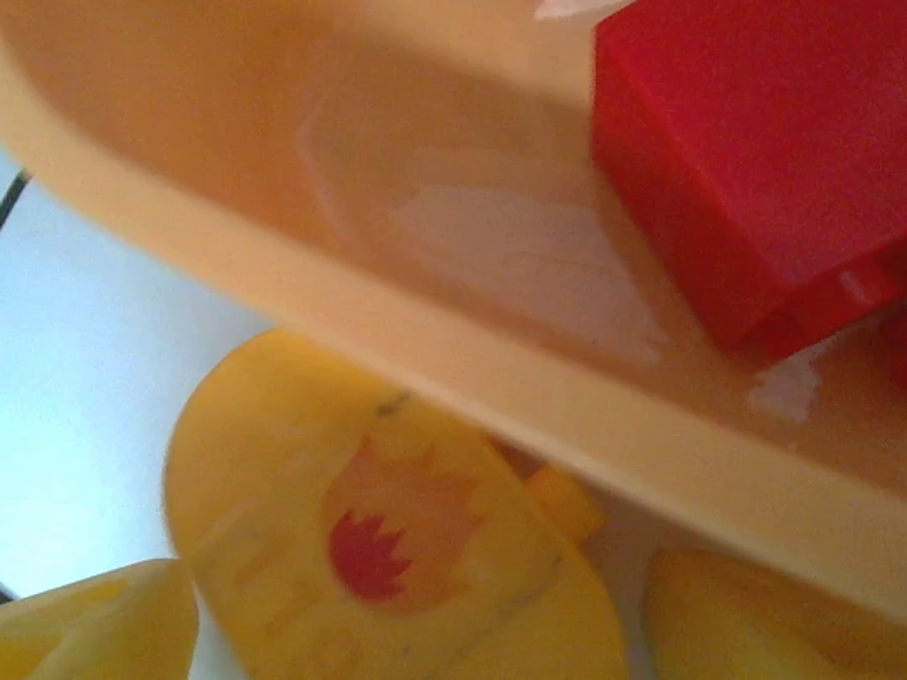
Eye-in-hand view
**Question:** Please tell me if, in the camera image, the end effector must shift up or down to be aimed at the orange container @ (x=372, y=307). Reply in plain English.
**Answer:** Shift up.

**Question:** Looking at the gripper, is the red lego @ (x=774, y=122) off to its left or its right? Reply in plain English.
**Answer:** right

